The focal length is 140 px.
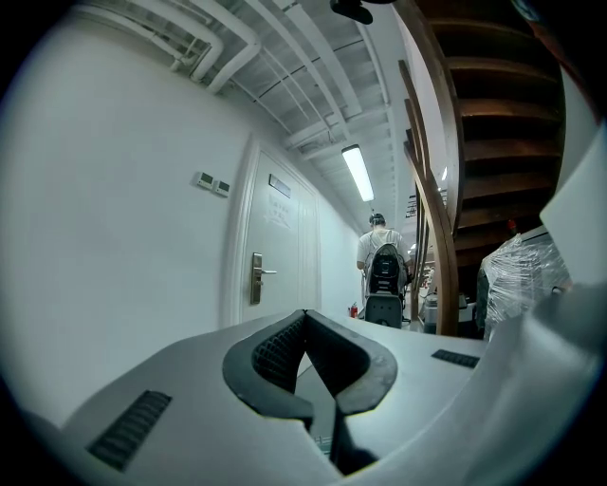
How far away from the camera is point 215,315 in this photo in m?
0.72

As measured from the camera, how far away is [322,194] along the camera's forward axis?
2371 millimetres

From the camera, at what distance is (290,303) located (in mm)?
1291

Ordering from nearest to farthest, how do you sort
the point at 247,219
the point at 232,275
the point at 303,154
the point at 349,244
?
the point at 232,275 → the point at 247,219 → the point at 303,154 → the point at 349,244

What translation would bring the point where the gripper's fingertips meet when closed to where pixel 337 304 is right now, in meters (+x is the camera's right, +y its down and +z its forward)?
(0.536, 0.989, 2.172)

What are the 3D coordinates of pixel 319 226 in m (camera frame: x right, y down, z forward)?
(0.200, -0.228, 2.001)

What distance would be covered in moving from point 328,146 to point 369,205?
2436 millimetres

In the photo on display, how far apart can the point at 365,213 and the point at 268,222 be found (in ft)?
11.36

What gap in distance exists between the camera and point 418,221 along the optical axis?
1.85 metres

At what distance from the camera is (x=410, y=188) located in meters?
2.33

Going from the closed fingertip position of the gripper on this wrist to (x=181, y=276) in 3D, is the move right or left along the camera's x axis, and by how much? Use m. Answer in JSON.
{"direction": "left", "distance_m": 0.650}

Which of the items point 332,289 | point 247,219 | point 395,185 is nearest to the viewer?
point 247,219

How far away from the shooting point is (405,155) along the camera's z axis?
147.7cm

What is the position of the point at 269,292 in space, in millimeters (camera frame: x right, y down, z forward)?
(-280, 403, 1096)

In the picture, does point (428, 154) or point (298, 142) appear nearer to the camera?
point (428, 154)

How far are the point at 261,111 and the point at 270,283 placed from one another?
1.83 m

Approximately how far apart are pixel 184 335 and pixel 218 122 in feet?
4.76

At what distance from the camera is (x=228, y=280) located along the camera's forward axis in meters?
0.82

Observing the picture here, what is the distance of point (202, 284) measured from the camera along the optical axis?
0.69m

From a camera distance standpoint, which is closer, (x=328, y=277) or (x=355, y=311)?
(x=328, y=277)

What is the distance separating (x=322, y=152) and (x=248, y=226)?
1331 mm

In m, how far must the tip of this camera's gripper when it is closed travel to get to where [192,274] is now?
0.83

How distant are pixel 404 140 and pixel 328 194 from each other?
154.3 cm

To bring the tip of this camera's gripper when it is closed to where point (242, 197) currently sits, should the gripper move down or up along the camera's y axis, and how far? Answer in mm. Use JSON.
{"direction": "up", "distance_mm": 379}

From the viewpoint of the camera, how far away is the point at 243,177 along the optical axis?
1002 millimetres

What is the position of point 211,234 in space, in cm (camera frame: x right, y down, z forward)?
(-56.2, -4.6, 78.0)

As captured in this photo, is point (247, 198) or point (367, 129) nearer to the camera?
point (247, 198)
